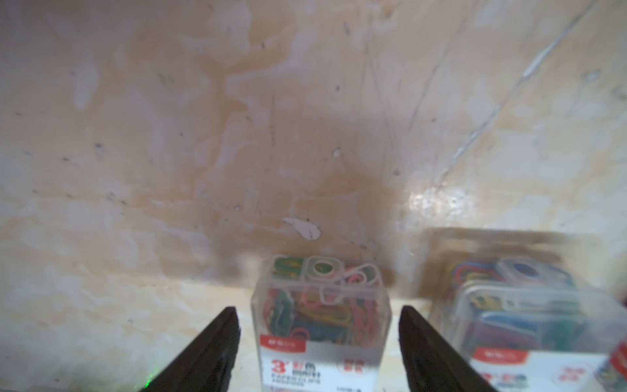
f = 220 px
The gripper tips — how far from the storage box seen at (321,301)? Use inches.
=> Around 0.9 in
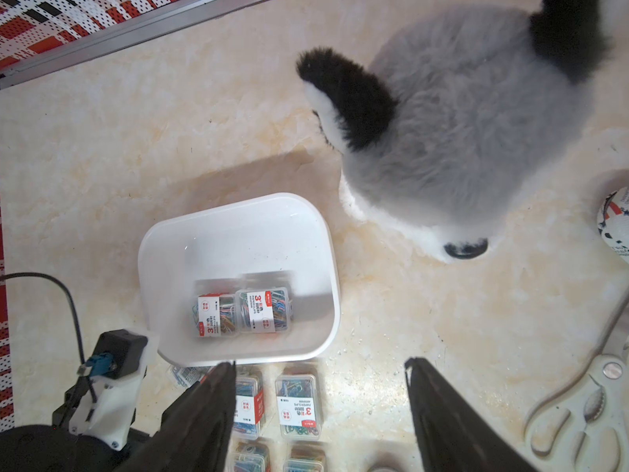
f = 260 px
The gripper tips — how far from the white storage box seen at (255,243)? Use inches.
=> Around 10.8 in
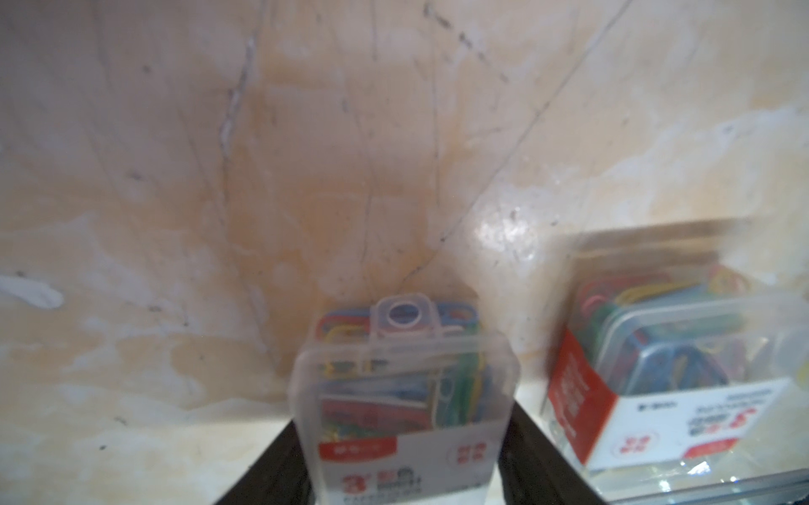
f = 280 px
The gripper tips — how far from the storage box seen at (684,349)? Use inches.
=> Around 3.1 in
